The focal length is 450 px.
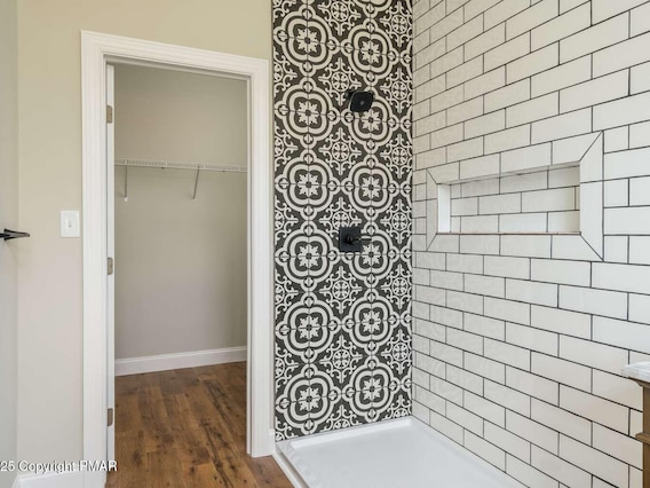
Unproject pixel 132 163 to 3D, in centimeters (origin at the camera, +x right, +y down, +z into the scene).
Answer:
(-154, -65, 366)

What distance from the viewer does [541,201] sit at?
1858 millimetres

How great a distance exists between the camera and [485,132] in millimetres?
2056

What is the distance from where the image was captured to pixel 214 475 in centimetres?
222

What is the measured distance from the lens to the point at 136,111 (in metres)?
3.75

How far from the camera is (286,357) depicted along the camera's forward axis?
2.37m

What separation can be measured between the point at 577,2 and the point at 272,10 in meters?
1.43

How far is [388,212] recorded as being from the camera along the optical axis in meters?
2.55

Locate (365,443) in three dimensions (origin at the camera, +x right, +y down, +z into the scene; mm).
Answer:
(216, 1056, 2379)

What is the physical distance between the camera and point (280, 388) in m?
2.37

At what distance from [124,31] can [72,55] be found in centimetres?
25

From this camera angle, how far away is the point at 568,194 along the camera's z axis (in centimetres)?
174

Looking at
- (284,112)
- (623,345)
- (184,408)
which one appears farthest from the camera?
(184,408)

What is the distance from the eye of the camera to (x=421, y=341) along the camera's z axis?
254cm

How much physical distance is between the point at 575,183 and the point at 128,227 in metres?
3.33

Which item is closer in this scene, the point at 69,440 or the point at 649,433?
the point at 649,433

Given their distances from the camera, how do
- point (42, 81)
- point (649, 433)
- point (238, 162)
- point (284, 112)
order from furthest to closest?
point (238, 162) > point (284, 112) > point (42, 81) > point (649, 433)

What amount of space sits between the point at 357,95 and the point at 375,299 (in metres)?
1.11

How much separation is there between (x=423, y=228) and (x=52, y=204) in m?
1.82

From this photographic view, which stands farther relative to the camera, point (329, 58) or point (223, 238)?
point (223, 238)

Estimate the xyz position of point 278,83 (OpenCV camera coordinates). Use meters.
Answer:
(-0.24, -0.83, 2.34)

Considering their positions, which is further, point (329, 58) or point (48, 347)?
point (329, 58)

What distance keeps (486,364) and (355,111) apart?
145 cm
